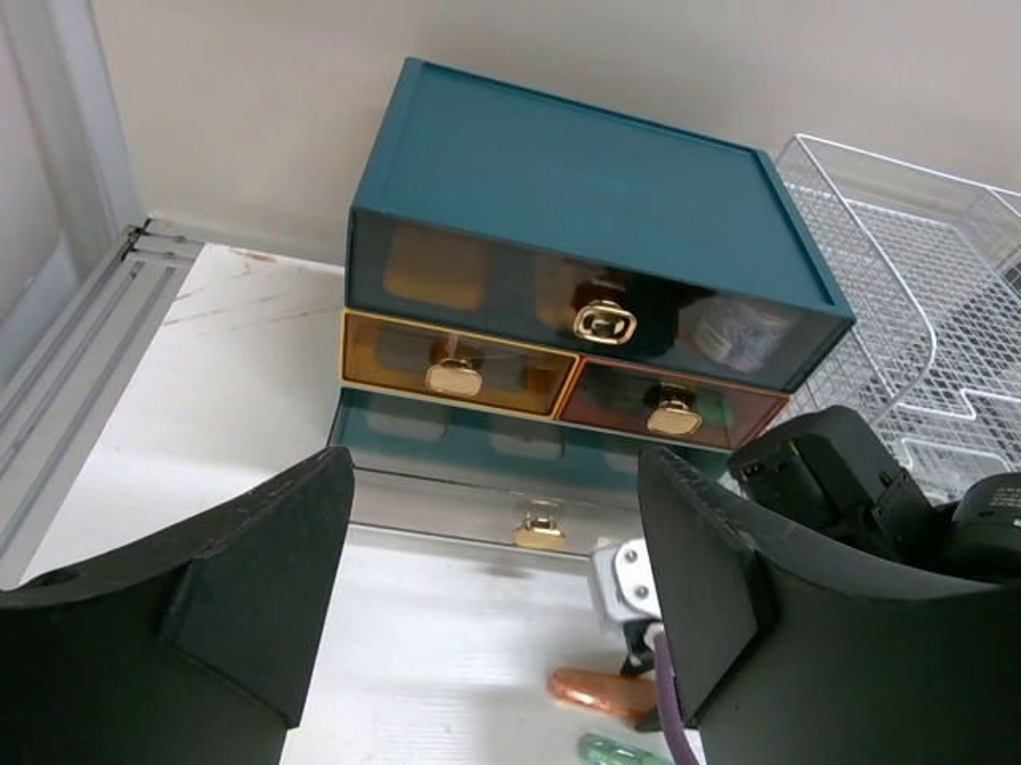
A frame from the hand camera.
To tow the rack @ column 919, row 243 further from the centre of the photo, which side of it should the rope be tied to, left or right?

right

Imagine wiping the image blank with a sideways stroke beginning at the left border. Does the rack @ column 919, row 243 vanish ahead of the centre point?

no

